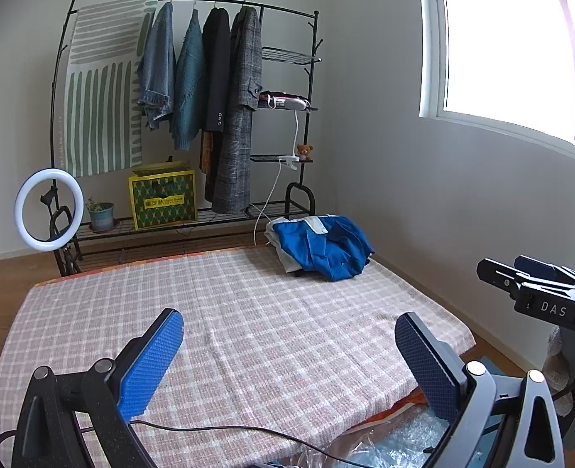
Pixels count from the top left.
Which object lies further away from the lens, the spot at pixel (191, 346) or the spot at pixel (350, 131)?
The spot at pixel (350, 131).
Measure how far the spot at pixel (166, 346) and the spot at pixel (272, 205) are from each other. Roughly is fine.
Approximately 62 in.
Judging from the image, how far is the pink checked mattress at (223, 321) from the spot at pixel (442, 97)? Roughly is fine. Not visible? Then just say can't see it.
Approximately 57 in.
Give a pixel on a potted plant, and its distance along the optical axis in inches. Not visible? Then just say can't see it.
(101, 214), 41 in
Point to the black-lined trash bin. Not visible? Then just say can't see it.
can't see it
